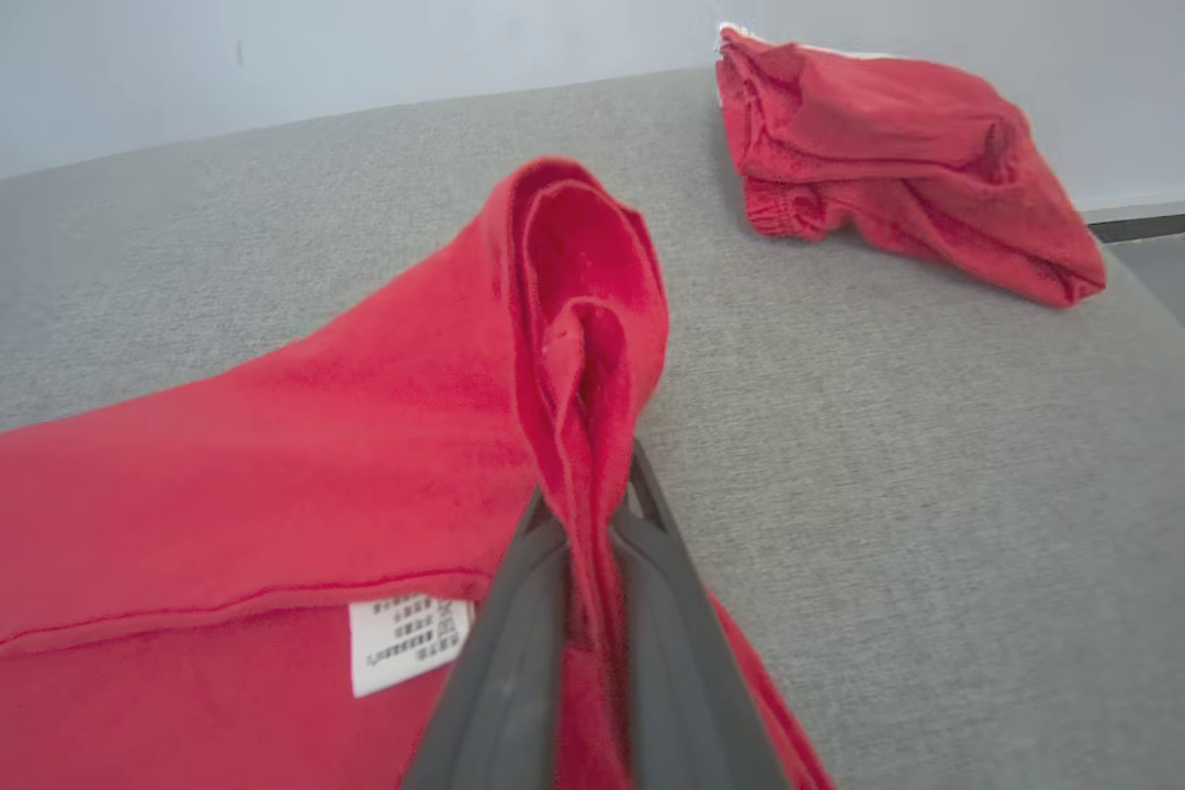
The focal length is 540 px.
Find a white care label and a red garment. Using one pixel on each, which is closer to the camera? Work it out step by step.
White care label: pixel (412, 627), depth: about 13.7 cm
Red garment: pixel (880, 144), depth: about 17.9 cm
Depths: 13.7 < 17.9
Answer: white care label
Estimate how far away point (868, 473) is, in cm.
16.5
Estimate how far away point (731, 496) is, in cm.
16.2
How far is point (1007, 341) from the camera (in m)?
0.19
